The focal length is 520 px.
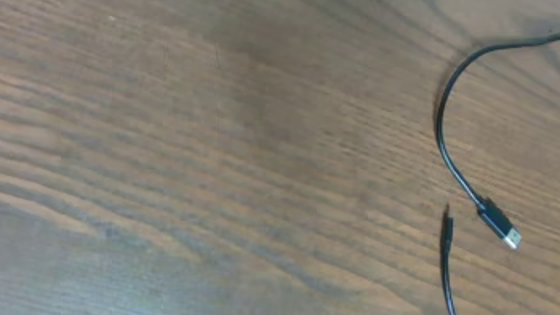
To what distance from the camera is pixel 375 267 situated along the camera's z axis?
36.3cm

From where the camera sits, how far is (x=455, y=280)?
37.1 centimetres

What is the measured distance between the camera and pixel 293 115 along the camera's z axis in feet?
1.22

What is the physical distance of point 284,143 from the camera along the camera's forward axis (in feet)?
1.21

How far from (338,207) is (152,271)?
0.13 metres

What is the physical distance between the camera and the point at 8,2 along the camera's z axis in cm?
35.7

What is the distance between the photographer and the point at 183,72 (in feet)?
1.20

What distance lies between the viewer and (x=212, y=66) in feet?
1.21

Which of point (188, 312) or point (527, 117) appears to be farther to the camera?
point (527, 117)

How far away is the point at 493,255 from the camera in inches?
14.90

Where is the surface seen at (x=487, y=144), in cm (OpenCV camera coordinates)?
(16.3, -1.1, 39.1)

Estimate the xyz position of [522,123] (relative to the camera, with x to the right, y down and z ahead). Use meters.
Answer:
(0.196, -0.028, 0.399)

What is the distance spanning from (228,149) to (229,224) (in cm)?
5.0

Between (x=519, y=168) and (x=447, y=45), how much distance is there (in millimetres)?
114

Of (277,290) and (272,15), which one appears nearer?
(277,290)

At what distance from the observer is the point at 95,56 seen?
14.13 inches

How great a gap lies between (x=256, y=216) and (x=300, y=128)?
0.225 ft

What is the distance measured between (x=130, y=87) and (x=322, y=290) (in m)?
0.18

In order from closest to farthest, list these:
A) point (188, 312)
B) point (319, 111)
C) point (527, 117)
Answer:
point (188, 312) → point (319, 111) → point (527, 117)

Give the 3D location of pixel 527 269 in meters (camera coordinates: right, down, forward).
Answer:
(0.195, 0.088, 0.381)

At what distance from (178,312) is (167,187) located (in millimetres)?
80

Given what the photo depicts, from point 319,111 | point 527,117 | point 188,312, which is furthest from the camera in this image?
point 527,117

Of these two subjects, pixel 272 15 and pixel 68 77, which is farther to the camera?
pixel 272 15
